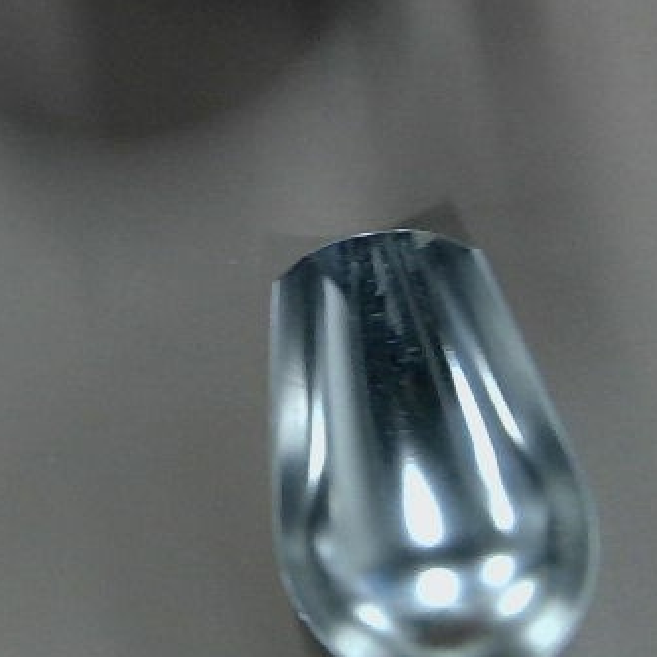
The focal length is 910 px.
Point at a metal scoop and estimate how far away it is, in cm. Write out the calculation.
Pixel: (435, 515)
Endpoints: (275, 497), (583, 487)
Size in the image = √((583 - 275)² + (497 - 487)²) = 308 px
Actual size ≈ 9.9 cm
Distance from the camera = focal length × actual size / size in the image = 910 × 9.9 / 308 = 29.2 cm
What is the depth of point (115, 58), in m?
0.34
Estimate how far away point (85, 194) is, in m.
0.34
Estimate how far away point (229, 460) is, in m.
0.34
